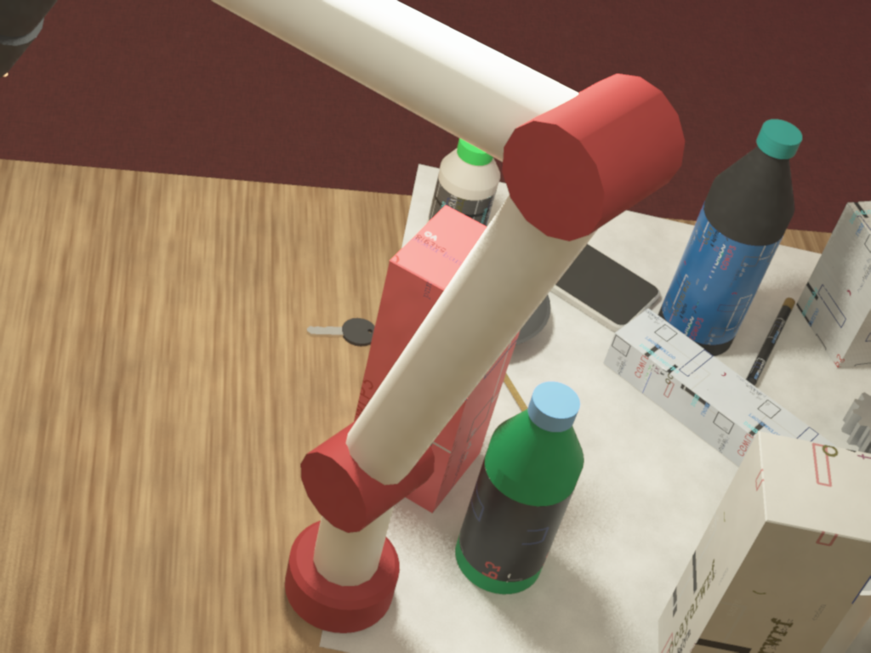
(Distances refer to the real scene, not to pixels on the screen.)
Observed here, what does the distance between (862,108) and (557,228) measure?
8.450 ft

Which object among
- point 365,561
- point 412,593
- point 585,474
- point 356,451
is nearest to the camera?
point 356,451

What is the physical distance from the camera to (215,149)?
2540mm

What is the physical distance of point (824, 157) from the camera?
2869mm

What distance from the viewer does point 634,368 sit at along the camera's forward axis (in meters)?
1.13

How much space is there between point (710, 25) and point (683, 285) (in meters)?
2.13

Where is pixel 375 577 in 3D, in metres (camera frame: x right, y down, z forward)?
(-0.038, 0.161, 0.922)

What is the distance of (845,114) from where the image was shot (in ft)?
9.82

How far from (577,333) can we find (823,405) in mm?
206

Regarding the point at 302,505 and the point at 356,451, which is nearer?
the point at 356,451

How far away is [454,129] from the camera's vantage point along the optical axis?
0.66 meters

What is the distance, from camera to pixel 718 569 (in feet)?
2.84

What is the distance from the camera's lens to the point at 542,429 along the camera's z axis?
0.88m

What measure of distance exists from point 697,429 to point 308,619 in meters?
0.35

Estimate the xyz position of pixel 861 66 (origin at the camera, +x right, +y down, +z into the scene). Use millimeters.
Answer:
(925, -565, 3137)

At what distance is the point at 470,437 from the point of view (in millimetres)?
998

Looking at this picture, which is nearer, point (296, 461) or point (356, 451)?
point (356, 451)
